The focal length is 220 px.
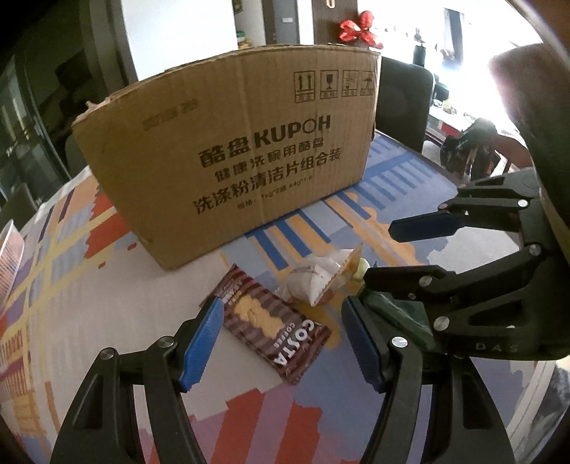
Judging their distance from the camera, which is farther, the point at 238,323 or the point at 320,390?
the point at 238,323

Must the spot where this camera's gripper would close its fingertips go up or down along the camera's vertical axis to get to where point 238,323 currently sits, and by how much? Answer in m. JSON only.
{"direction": "down", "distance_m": 0.022}

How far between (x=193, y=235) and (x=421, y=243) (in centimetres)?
20.8

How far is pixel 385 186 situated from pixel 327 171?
0.294ft

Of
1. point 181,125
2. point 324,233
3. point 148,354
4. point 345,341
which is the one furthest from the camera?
point 324,233

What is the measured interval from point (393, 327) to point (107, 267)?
0.940 ft

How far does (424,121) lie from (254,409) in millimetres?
729

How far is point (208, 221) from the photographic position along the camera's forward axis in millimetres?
164

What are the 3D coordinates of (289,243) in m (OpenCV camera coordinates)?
(0.006, 0.001, 0.194)

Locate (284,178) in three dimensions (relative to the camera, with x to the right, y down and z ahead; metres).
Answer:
(0.002, -0.052, 0.173)

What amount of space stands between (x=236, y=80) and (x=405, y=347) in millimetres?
152

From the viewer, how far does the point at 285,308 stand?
0.489 ft

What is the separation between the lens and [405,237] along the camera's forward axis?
5.75 inches

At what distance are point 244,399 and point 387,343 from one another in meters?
0.10

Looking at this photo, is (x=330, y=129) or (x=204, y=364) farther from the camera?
(x=330, y=129)

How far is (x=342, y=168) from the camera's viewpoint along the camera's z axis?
19.9 cm

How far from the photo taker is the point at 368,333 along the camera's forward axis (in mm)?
79

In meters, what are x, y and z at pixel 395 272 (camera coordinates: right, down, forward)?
(0.064, 0.016, 0.111)

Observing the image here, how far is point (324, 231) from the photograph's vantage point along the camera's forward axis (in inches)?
7.83

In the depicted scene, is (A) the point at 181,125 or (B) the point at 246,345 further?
(B) the point at 246,345

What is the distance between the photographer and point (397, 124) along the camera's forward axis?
53.6cm

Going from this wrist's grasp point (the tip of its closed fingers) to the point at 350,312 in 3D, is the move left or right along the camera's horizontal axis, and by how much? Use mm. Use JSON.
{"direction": "right", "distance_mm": 33}

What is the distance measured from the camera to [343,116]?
15.1 centimetres

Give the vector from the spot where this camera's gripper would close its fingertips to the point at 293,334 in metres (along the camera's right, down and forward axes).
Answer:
(0.008, 0.027, 0.008)

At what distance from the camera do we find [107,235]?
0.725 ft

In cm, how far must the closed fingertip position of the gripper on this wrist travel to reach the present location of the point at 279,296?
2.7

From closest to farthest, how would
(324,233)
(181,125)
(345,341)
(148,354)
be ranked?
(148,354)
(181,125)
(345,341)
(324,233)
